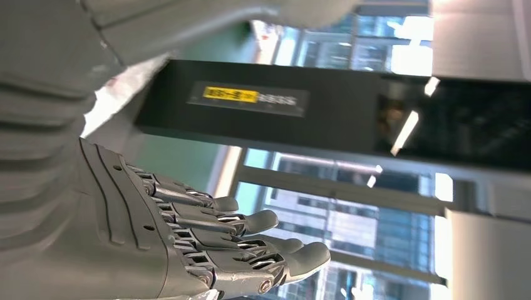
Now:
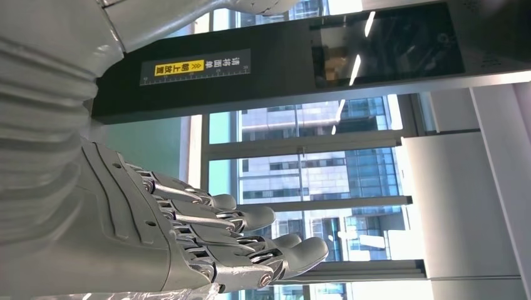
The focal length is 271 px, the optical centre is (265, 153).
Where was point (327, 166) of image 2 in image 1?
[357, 215]
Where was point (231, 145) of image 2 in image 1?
[265, 171]
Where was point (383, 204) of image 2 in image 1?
[409, 274]
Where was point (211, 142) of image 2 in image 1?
[246, 163]
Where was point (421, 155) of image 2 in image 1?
[468, 235]
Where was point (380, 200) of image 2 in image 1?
[407, 270]
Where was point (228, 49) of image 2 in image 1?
[286, 86]
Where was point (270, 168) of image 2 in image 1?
[298, 201]
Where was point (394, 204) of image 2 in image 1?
[422, 279]
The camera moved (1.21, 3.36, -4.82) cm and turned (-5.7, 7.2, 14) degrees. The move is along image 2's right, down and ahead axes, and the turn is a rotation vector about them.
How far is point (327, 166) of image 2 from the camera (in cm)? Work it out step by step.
Match in image 1: (357, 215)
Lens distortion: small
Without the rotation = (357, 215) rotated by (5.7, -7.2, -14) degrees = (328, 167)
Disparity in x = 328 - 327 = 1 px, too small to triangulate
Depth by eye ~ 238.2 cm
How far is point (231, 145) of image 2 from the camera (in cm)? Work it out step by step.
Match in image 1: (265, 171)
Lens distortion: small
Without the rotation = (265, 171) rotated by (5.7, -7.2, -14) degrees = (232, 148)
Disparity in y = 148 - 145 = 3 px, too small to triangulate
Depth by eye ~ 252.5 cm
